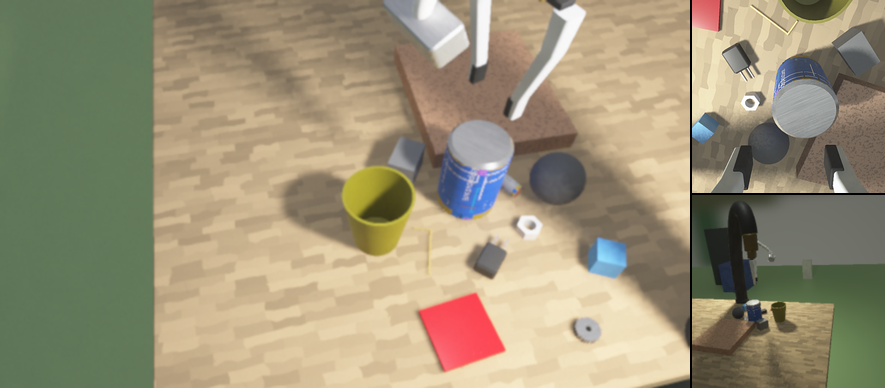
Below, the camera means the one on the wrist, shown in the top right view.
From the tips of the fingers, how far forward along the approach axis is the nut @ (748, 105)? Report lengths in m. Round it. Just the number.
0.20
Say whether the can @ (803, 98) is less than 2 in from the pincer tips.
no
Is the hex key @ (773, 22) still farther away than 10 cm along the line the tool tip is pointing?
yes
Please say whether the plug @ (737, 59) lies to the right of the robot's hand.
no
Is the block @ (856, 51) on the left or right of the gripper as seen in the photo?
right
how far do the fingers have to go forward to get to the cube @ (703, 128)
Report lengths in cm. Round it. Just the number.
18
